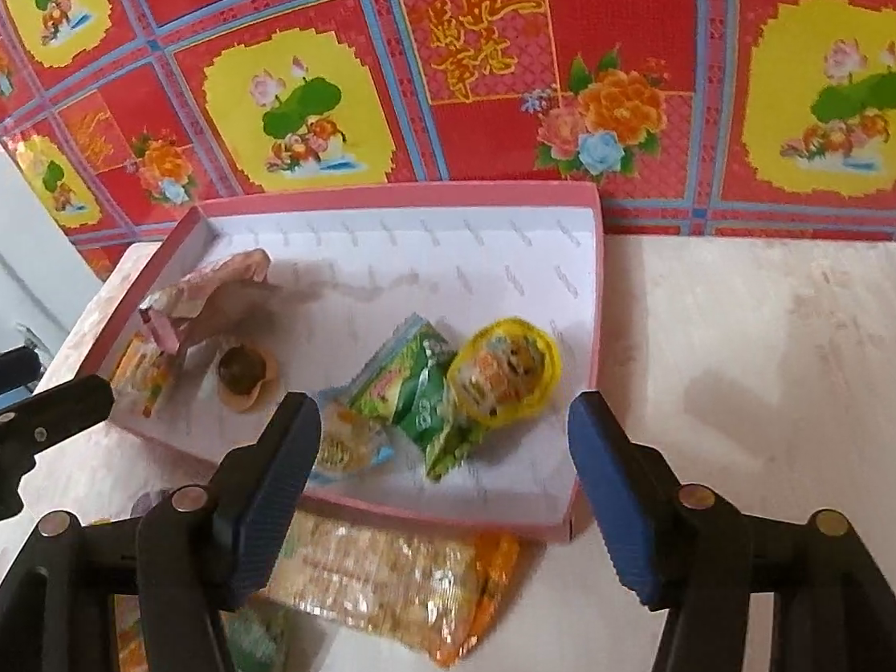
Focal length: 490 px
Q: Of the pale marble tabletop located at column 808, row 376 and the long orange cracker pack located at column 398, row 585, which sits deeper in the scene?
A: The pale marble tabletop.
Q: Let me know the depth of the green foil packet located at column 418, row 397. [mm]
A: 184 millimetres.
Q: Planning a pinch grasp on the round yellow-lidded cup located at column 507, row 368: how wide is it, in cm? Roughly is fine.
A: 4 centimetres.
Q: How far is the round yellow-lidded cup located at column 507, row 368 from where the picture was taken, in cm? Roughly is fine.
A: 17 centimetres.
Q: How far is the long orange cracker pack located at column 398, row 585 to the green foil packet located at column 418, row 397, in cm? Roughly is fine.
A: 7 centimetres.
